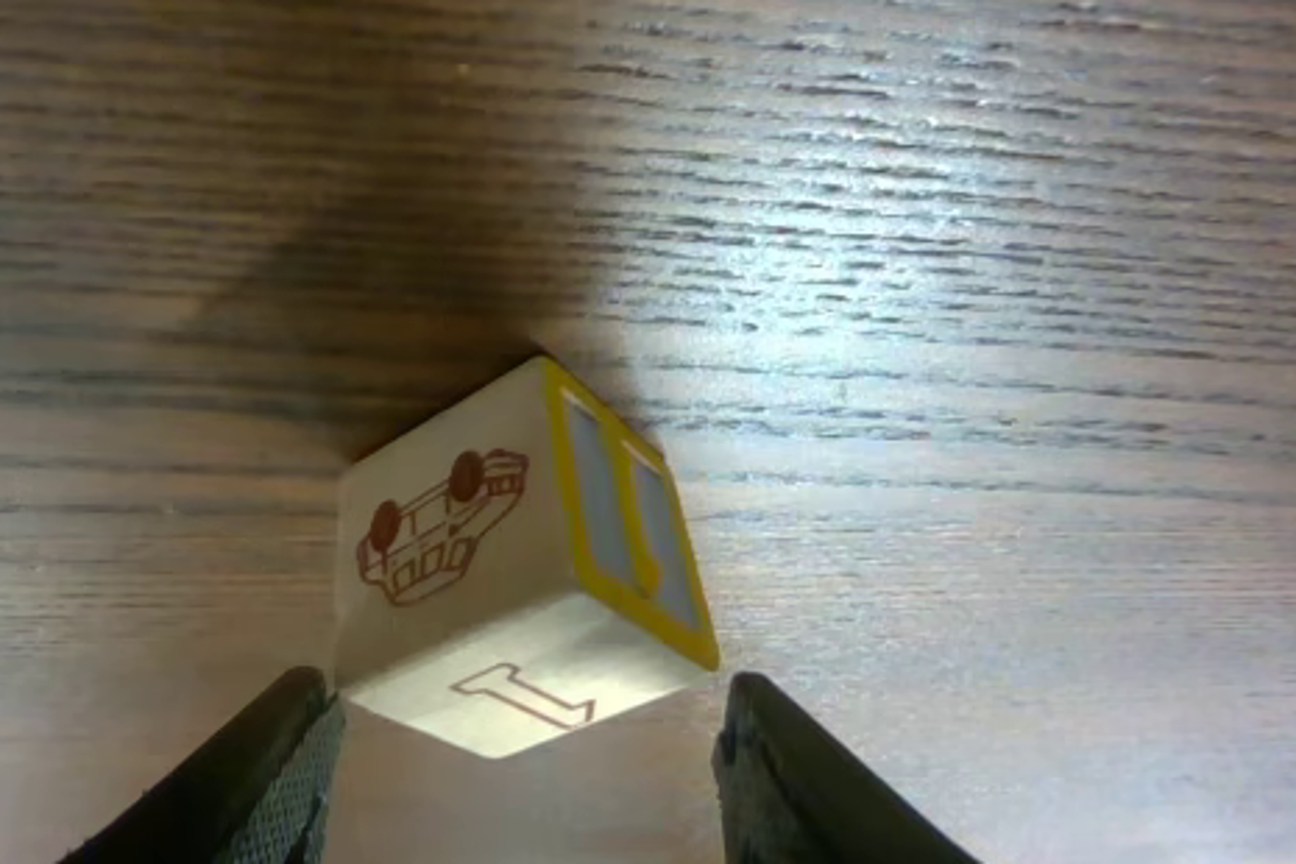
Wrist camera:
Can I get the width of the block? The breadth of the block is about 1.7 inches.
